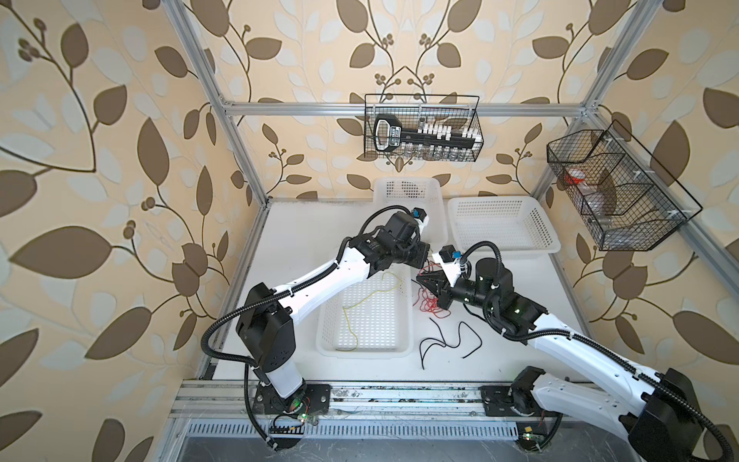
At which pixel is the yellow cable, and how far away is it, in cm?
(393, 288), 94.9 cm
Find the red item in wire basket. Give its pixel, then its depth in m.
(577, 181), 0.821 m
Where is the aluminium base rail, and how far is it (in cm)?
(438, 401), 76.2 cm
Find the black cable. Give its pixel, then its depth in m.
(426, 342), 0.840 m
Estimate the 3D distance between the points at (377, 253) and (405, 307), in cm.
32.2
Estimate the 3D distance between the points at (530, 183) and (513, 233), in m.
0.245
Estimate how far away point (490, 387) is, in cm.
78.4
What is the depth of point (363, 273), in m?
0.548
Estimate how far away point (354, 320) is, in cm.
89.5
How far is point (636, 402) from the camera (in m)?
0.417
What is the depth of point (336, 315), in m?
0.888
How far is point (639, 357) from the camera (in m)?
0.754
